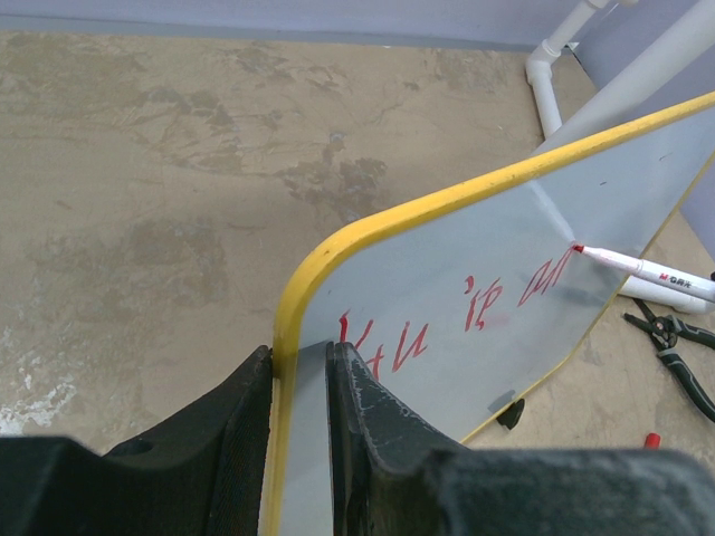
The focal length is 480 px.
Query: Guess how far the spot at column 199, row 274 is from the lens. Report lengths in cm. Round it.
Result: 38 cm.
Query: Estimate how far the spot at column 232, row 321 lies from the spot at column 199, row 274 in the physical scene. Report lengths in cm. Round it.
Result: 5 cm.
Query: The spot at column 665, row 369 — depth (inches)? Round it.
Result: 22 in.
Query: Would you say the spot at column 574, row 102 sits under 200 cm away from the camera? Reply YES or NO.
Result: YES.
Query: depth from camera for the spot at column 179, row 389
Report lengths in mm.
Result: 335 mm.
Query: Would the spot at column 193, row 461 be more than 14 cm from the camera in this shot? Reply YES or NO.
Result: NO.
